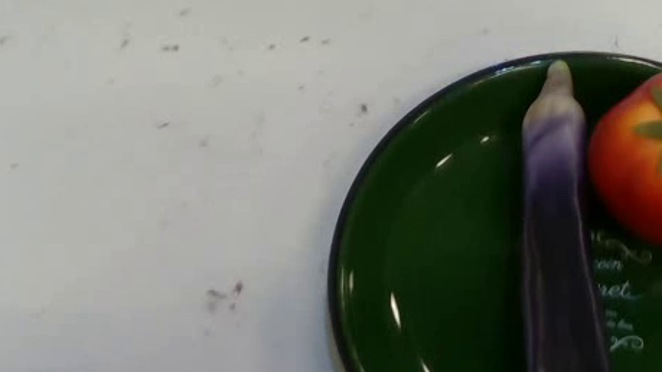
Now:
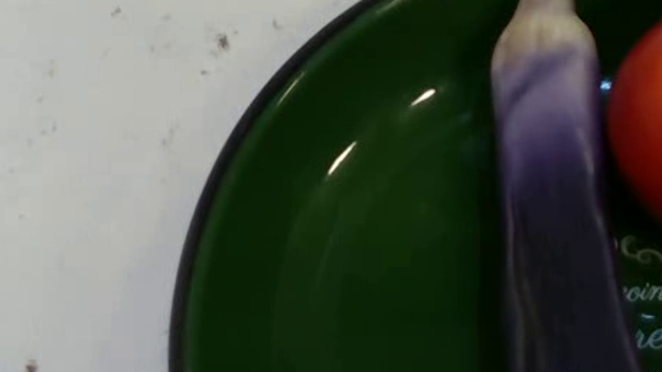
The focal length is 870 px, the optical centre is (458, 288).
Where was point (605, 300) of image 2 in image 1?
[577, 252]
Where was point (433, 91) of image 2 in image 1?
[487, 138]
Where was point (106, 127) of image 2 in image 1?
[291, 153]
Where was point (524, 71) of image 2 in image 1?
[541, 127]
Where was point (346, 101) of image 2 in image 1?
[436, 142]
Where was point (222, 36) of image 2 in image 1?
[363, 105]
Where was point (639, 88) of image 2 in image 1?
[603, 136]
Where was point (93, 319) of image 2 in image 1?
[277, 260]
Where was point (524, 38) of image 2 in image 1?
[542, 109]
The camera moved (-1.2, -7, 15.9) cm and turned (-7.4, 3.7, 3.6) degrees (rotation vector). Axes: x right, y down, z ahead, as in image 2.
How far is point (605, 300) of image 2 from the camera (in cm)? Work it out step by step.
Same point in image 1: (577, 252)
Lens distortion: small
With the camera's turn undone = (577, 252) rotated by (7.4, -3.7, -3.6) degrees = (515, 133)
Parallax in y = 133 - 300 = -167 px
Pixels from centre = 133 - 288 = -155 px
Depth = (focal length × move down - pixels from centre × move ahead) / parallax = (870 × (-7) - (-155) × 15.9) / (-167) = (-6090 - (-2464.5)) / (-167) = -3625.5 / (-167) = 21.7 cm
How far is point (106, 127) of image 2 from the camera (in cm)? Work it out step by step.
Same point in image 1: (291, 153)
Lens distortion: small
With the camera's turn undone = (291, 153) rotated by (7.4, -3.7, -3.6) degrees = (214, 45)
Parallax in x = 214 - 106 = 108 px
Pixels from centre = 214 - 458 = -244 px
Depth = (focal length × move right - pixels from centre × move ahead) / parallax = (870 × (-1.2) - (-244) × 15.9) / 108 = (-1044 - (-3879.6)) / 108 = 2835.6 / 108 = 26.3 cm
